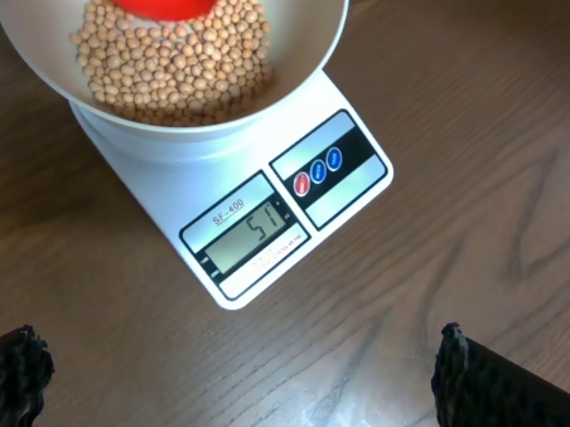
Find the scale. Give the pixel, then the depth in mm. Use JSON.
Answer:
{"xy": [267, 226], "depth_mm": 262}

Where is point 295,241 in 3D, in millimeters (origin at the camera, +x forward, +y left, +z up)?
(267, -6, -18)

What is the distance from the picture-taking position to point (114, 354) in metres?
0.243

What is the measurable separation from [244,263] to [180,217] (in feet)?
0.160

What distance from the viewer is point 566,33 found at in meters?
0.366

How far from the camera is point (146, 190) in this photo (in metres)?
0.242

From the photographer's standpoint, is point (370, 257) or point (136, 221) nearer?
point (136, 221)

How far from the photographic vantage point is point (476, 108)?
0.333m

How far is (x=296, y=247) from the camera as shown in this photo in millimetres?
267

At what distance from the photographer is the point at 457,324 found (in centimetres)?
29.8

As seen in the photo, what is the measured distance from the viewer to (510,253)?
0.318 metres

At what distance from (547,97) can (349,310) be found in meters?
0.241

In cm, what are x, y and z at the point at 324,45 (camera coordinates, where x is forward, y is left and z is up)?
(20.1, -1.9, 8.1)

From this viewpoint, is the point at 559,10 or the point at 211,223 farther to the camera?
the point at 559,10

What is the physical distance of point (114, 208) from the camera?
0.258 metres

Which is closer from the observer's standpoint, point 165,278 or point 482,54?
point 165,278

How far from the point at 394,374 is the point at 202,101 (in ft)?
0.712

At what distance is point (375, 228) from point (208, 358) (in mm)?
144
